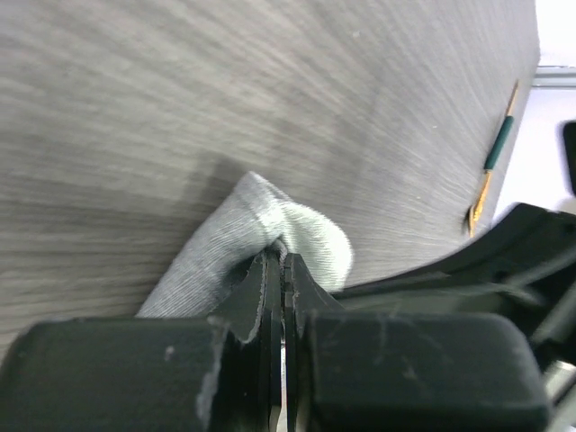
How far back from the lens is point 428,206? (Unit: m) About 0.352 m from the camera.
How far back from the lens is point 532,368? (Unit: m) About 0.031 m from the camera.
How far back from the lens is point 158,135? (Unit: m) About 0.120 m from the camera.
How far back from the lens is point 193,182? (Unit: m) About 0.135 m from the camera.
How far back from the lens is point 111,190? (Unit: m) About 0.112 m from the camera.
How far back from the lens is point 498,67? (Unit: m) About 0.436 m from the camera.
